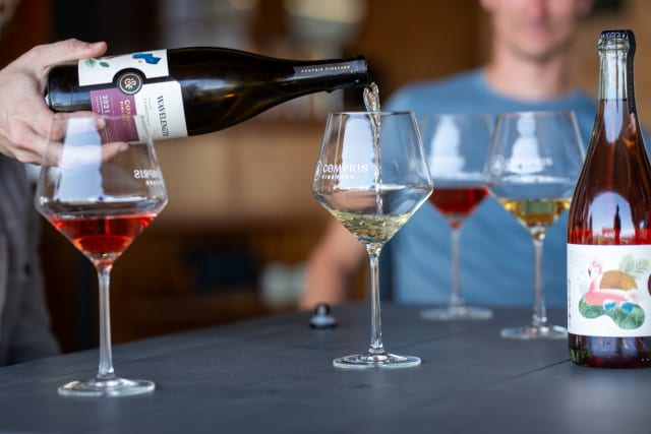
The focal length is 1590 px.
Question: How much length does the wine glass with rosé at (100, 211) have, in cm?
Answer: 21 centimeters.

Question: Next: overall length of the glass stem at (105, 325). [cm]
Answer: 9 centimeters.

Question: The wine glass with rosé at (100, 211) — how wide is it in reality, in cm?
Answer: 10 centimeters.

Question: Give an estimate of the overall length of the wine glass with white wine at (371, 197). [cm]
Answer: 21 centimeters.

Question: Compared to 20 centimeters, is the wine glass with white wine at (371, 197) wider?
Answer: Nope.

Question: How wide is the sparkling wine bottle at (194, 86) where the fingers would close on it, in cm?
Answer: 8 centimeters.

